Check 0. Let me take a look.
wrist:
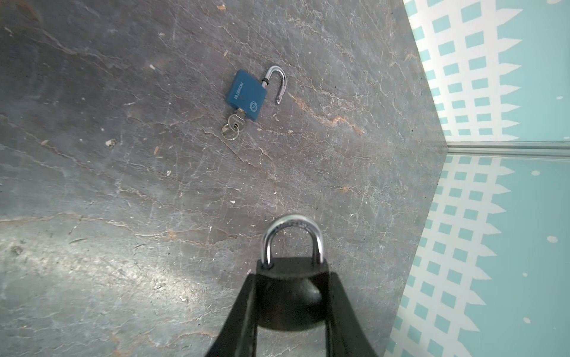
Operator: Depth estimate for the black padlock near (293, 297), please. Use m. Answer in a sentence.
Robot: The photo places the black padlock near (293, 297) at a depth of 0.082 meters.
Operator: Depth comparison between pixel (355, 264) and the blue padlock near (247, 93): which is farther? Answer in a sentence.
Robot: Checking pixel (355, 264) against the blue padlock near (247, 93), the farther from the camera turns out to be pixel (355, 264).
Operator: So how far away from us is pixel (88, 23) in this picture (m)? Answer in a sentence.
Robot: The depth of pixel (88, 23) is 0.146 meters.
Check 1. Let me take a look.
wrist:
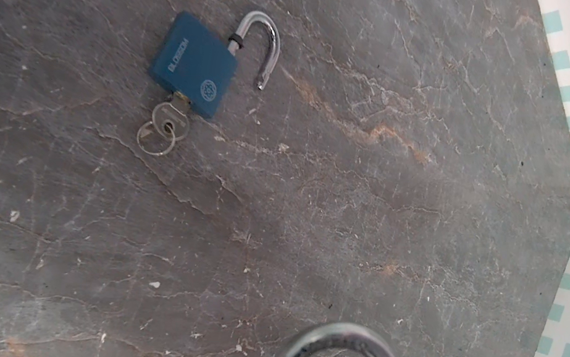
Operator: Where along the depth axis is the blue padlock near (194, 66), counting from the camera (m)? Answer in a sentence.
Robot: The blue padlock near (194, 66) sits 0.228 meters from the camera.
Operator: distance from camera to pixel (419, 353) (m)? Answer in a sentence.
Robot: The depth of pixel (419, 353) is 0.397 meters.
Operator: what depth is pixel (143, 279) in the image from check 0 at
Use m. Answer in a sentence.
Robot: The camera is separated from pixel (143, 279) in the image from check 0 by 0.184 meters.
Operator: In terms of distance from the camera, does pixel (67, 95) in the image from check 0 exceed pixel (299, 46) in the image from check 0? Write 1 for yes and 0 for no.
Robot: 0
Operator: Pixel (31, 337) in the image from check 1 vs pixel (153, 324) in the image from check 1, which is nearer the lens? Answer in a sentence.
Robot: Between pixel (31, 337) in the image from check 1 and pixel (153, 324) in the image from check 1, the one that comes first in depth is pixel (31, 337) in the image from check 1.
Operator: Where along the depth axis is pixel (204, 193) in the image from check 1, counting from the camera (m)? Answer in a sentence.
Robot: The distance from the camera to pixel (204, 193) in the image from check 1 is 0.249 meters.
